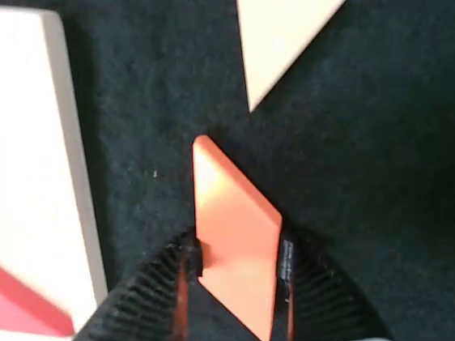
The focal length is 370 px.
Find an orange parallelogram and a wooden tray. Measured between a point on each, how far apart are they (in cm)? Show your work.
Orange parallelogram: at (236, 206), depth ≈ 10.7 cm
Wooden tray: at (40, 162), depth ≈ 11.0 cm
Difference across the image ≈ 6.0 cm
Depth difference = 11.0 - 10.7 = 0.3 cm
Straight-line distance = √(difference across the image² + depth difference²) = √(6.0² + 0.3²) = 6.0 cm
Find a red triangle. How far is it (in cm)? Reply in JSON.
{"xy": [20, 311], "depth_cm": 13.1}
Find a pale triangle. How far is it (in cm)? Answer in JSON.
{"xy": [279, 41], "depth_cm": 8.5}
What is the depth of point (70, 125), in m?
0.10
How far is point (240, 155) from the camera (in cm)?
10.6
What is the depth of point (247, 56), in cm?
8.7
